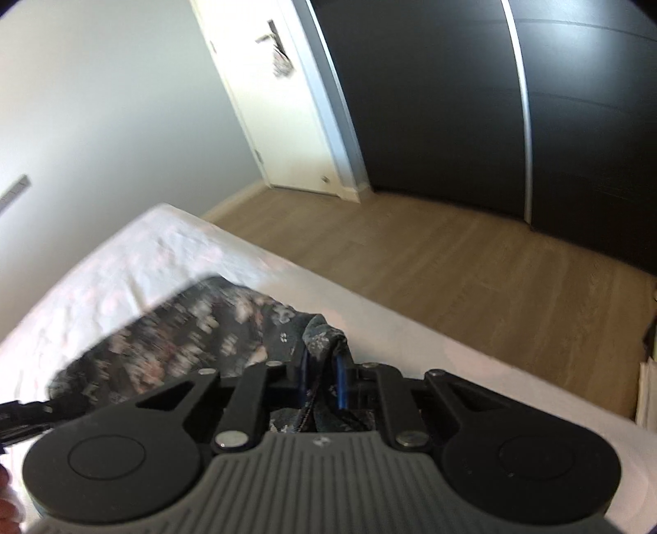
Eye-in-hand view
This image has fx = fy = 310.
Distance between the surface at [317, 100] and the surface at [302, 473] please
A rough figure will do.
roughly 153cm
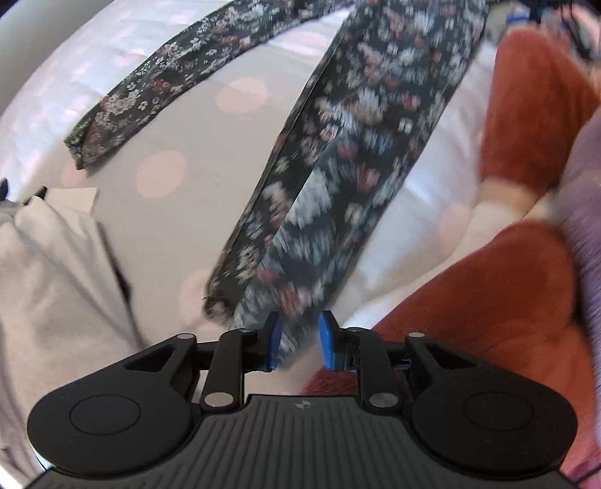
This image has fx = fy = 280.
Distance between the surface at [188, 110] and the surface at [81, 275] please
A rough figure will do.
roughly 26cm
